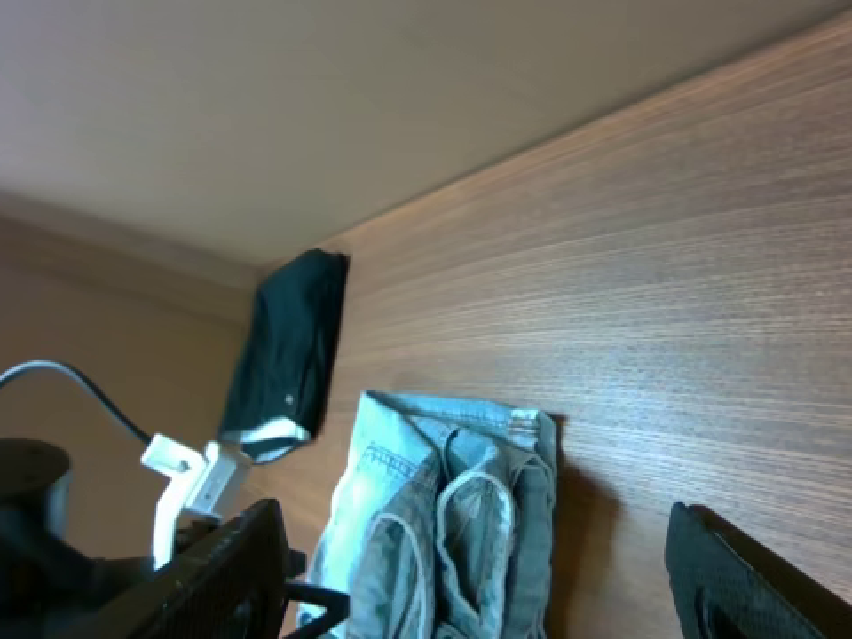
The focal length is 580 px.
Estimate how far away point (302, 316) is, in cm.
72.8
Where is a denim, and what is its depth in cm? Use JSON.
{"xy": [437, 535], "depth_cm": 36.7}
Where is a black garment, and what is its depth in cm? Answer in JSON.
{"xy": [279, 384], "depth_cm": 73.2}
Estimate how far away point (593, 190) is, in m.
0.43
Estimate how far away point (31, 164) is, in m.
0.69
